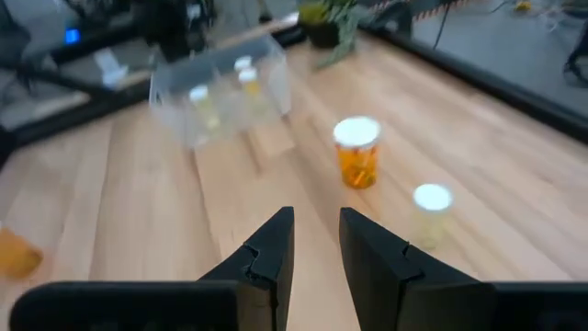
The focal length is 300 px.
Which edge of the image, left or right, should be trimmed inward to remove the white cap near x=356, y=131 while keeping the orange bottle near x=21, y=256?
Right
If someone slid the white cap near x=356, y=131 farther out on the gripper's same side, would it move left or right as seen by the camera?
Right
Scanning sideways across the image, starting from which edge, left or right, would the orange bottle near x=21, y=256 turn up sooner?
Left
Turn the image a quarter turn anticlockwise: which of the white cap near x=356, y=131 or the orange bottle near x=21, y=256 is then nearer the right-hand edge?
The orange bottle
